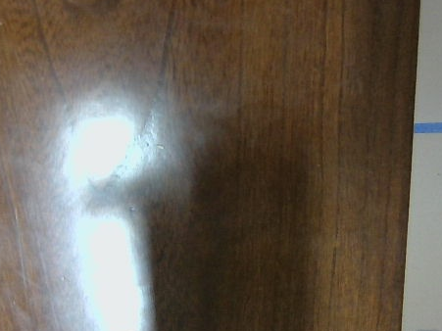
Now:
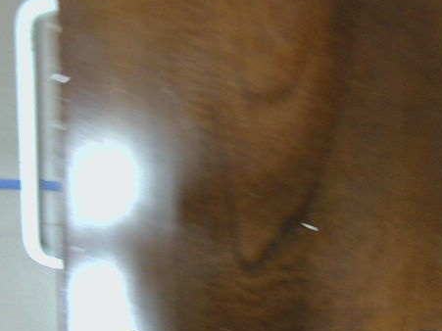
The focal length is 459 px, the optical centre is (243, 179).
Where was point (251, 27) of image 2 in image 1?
out of view
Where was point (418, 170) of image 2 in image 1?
[272, 74]
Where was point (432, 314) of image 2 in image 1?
[310, 230]
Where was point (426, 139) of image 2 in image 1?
[275, 38]
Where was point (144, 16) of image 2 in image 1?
out of view
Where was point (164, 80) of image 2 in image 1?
out of view
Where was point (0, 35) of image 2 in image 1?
out of view
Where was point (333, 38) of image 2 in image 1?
out of view
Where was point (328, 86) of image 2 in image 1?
out of view
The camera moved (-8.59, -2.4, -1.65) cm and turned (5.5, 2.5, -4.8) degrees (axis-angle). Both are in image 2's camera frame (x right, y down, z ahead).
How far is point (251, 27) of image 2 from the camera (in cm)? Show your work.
Match in image 1: out of view, so can't triangulate
Depth by eye ~ 22.3 cm
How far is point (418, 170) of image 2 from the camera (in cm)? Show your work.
Match in image 1: (272, 74)
Lens distortion: small
Without the rotation = (272, 74) rotated by (-5.5, -2.5, 4.8) degrees = (258, 122)
Parallax in x = 258 - 418 = -160 px
Pixels from centre = 258 - 243 = 15 px
Depth = (focal length * move right - pixels from centre * move ahead) / parallax = (459 * (-8.59) - 15 * (-1.65)) / (-160) = (-3942.81 - (-24.75)) / (-160) = -3918.06 / (-160) = 24.5 cm
